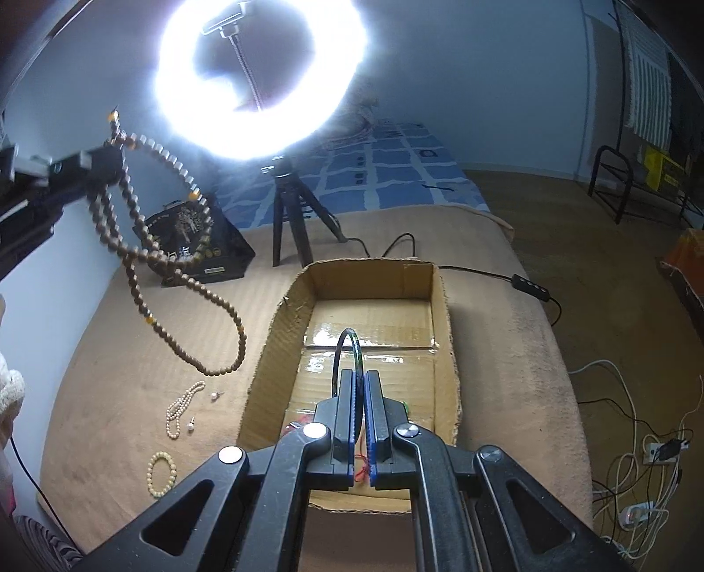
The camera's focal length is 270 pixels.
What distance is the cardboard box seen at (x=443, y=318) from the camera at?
Roughly 26.4 centimeters.
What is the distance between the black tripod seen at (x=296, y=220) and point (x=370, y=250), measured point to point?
Roughly 14.3 centimeters.
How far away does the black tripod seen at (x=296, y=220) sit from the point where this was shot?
35.3 centimeters or so.
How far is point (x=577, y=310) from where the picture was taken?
That's 66.1 centimeters.
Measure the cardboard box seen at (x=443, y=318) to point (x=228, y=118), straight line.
Around 35.5 centimeters, point to point.
